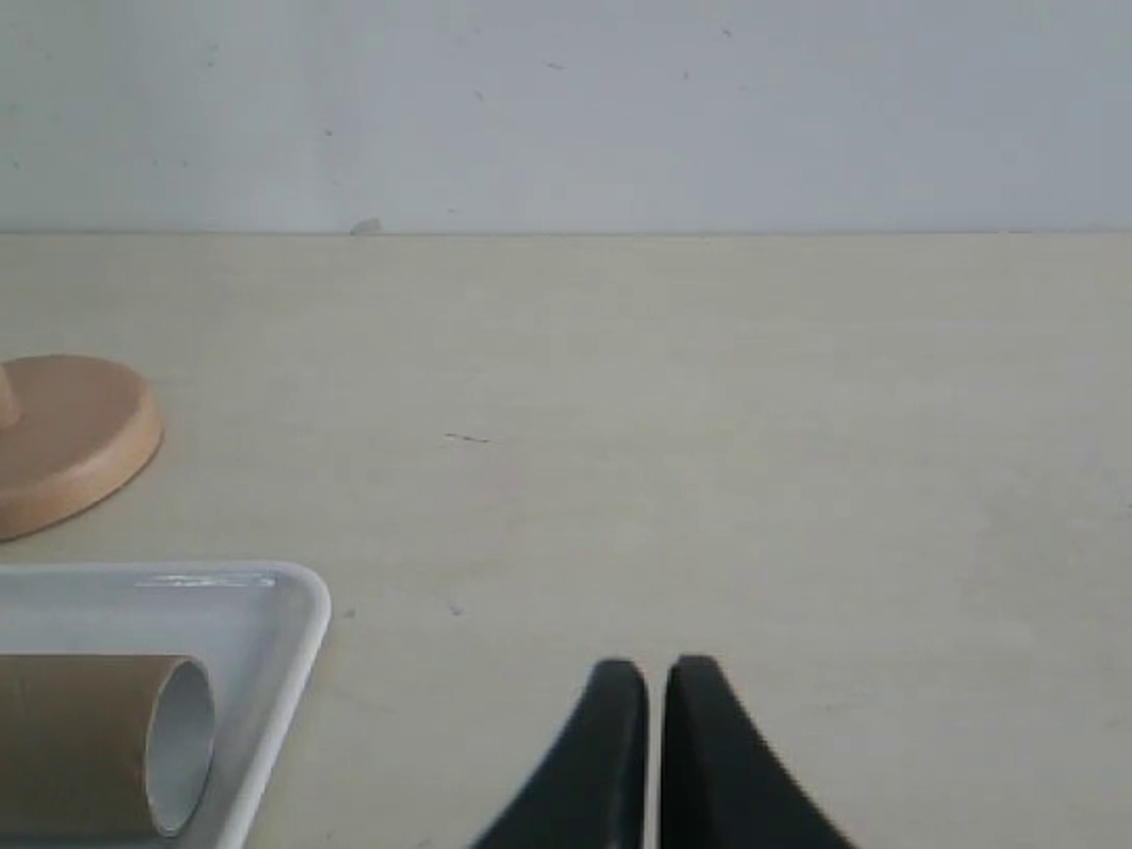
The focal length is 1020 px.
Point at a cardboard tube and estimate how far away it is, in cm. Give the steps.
Location: (105, 735)
Opposite edges: (107, 656), (107, 835)
Apparent size = 835 - 656 = 179 px
Real size ≈ 5.0 cm
Depth = focal length · real size / apparent size = 1020 · 5.0 / 179 = 28.5 cm
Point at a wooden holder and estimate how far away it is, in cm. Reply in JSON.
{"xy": [80, 426], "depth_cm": 45.9}
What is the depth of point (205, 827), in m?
0.31
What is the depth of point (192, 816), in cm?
31.3
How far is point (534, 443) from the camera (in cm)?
48.0
